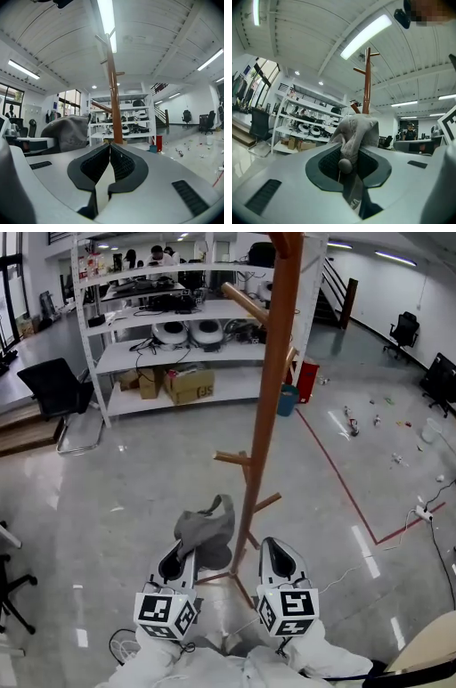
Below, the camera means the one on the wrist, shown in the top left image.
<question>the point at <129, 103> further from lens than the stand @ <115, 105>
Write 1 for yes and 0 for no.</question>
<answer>1</answer>
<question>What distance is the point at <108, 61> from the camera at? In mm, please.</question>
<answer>272</answer>
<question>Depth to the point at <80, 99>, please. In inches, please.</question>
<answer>289.4</answer>
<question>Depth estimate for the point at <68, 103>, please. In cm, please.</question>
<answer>528.1</answer>
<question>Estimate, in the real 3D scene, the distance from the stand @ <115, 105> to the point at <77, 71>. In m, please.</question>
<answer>2.600</answer>
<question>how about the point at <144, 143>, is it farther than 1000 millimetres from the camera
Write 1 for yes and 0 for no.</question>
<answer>1</answer>
